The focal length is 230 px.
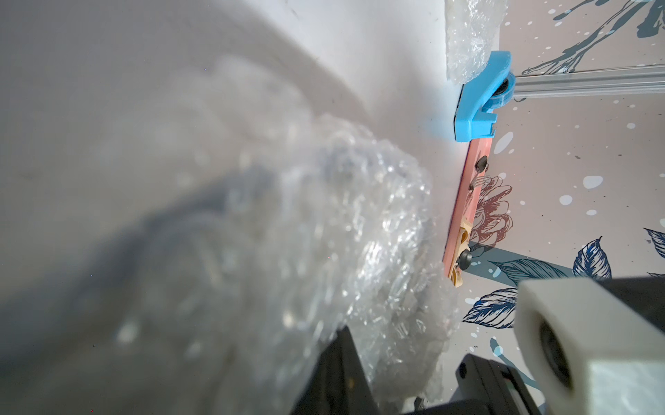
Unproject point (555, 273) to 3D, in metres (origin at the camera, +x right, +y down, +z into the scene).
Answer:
(0.558, 0.161, 0.579)

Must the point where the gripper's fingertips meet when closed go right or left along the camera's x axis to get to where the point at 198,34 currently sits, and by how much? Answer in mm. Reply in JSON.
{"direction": "left", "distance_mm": 30}

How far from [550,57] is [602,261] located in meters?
0.47

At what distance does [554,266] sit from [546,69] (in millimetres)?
471

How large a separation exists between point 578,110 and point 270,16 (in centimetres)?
85.5

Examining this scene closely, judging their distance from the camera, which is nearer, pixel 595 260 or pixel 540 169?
pixel 595 260

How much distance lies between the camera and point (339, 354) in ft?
0.26

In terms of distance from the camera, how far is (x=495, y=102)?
28.8 cm

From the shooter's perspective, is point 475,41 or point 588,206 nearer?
point 475,41

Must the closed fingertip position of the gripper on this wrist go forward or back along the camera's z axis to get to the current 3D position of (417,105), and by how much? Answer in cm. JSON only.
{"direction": "forward", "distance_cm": 8.1}

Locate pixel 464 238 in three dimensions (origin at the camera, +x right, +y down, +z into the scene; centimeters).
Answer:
(24.5, 5.9, 42.6)

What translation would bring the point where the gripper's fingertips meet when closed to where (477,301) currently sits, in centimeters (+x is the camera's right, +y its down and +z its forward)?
(42.2, 21.1, 57.5)

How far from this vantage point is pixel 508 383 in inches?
5.03

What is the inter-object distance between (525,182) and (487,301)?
1.073 ft

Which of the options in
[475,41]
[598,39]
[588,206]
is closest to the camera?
[475,41]

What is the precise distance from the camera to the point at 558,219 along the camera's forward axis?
58.8cm

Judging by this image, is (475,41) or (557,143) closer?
(475,41)

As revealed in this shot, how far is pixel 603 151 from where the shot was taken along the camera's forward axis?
0.56 metres

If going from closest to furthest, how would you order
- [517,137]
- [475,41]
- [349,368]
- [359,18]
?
[349,368] → [359,18] → [475,41] → [517,137]

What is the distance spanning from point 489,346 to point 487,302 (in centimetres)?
11.0

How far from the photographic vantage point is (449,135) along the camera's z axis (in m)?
0.28

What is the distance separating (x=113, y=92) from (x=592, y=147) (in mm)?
866

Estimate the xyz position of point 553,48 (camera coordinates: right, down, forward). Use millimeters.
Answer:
(512, -335, 534)

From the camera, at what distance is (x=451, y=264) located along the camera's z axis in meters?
0.41

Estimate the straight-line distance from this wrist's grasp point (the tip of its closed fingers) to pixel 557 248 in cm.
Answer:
75.0

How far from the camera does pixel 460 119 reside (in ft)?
0.93

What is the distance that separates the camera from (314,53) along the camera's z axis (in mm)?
79
